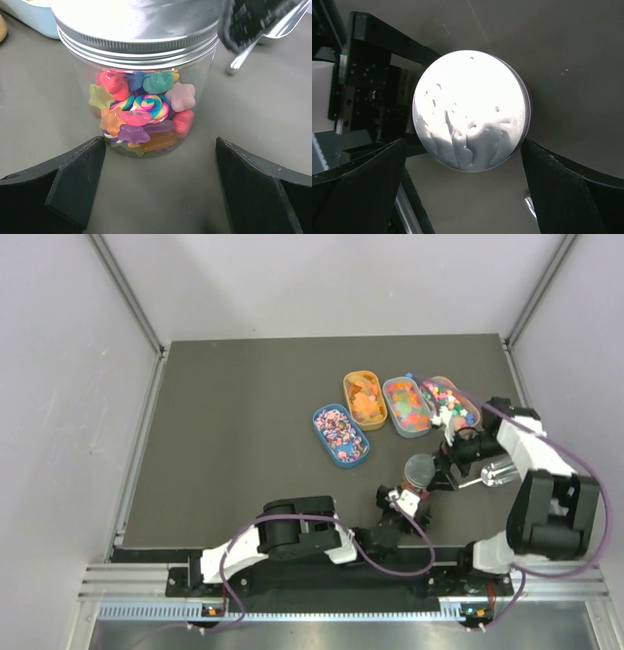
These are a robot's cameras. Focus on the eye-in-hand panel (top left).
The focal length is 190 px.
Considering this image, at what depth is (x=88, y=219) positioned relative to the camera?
11.7cm

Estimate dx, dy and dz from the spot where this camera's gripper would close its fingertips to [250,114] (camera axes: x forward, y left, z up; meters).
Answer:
(0.018, -0.080, 0.022)

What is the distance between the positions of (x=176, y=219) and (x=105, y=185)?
0.054 m

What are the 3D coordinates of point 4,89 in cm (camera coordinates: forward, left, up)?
(17.7, 14.5, 2.7)

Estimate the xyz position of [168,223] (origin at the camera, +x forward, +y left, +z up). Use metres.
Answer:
(0.121, -0.006, -0.068)

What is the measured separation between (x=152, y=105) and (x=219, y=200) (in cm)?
8.1

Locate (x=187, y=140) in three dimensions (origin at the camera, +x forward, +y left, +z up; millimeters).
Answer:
(154, -23, -19)

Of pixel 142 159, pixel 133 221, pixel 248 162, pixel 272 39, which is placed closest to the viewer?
pixel 248 162

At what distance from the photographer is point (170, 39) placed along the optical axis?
0.075m

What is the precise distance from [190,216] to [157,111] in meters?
0.073

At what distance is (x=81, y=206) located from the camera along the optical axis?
0.105 metres

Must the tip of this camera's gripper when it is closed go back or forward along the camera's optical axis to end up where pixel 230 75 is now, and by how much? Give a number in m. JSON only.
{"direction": "forward", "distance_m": 0.044}

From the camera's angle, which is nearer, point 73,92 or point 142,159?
point 142,159

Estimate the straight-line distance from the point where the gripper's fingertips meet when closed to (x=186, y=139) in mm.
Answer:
22

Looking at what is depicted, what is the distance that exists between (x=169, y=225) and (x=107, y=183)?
2.00 inches

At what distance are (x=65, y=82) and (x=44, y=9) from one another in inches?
3.45

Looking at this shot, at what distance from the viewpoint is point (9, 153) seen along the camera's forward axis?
14.3 centimetres

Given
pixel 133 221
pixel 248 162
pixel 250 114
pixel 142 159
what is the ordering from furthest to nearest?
pixel 250 114
pixel 142 159
pixel 133 221
pixel 248 162

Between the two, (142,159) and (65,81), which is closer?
(142,159)

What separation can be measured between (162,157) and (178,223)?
4.6 cm

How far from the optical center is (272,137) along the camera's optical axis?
15.4 cm

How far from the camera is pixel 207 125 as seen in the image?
0.161 m

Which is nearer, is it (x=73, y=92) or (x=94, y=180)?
(x=94, y=180)

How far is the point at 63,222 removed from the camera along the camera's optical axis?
0.087 meters

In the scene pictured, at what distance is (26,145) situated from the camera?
14.7 centimetres

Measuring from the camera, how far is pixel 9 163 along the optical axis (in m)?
0.138

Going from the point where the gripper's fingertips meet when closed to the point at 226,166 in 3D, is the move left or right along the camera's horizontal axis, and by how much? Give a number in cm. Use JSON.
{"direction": "right", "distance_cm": 4.3}
